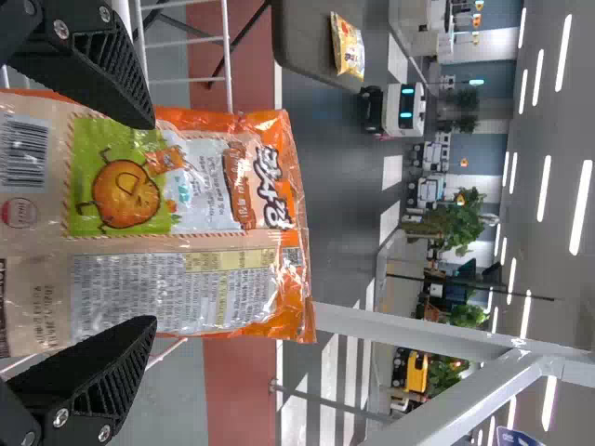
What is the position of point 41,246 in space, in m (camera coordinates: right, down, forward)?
(-0.122, 0.012, 0.170)

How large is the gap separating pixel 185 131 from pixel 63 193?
0.077 meters

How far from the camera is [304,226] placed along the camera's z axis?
27.5 centimetres

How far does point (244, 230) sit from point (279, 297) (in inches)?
2.05

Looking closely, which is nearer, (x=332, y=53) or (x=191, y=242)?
(x=191, y=242)

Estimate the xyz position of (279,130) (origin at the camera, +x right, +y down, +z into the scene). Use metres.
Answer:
(-0.017, -0.067, 0.272)

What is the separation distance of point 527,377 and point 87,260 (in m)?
0.246

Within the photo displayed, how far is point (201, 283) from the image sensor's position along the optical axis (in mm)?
211

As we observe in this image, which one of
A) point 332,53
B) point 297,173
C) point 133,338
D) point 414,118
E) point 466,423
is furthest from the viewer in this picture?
point 414,118

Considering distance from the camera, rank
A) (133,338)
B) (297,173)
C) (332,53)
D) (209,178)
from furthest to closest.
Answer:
1. (332,53)
2. (297,173)
3. (209,178)
4. (133,338)

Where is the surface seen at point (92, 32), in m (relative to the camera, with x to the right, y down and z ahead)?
(-0.065, -0.059, 0.113)

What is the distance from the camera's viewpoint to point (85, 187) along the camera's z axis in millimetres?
181

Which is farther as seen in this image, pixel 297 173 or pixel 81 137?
pixel 297 173

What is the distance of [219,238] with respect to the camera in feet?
0.701

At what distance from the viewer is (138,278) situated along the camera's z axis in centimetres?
19.2

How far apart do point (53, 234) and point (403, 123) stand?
449.7cm

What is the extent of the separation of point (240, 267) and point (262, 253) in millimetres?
17

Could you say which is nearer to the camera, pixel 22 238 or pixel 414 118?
pixel 22 238

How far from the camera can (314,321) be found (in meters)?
0.266

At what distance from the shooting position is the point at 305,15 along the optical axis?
1012 millimetres

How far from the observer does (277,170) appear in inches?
10.09

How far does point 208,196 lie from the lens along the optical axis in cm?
21.4

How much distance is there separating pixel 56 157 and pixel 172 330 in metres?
0.111
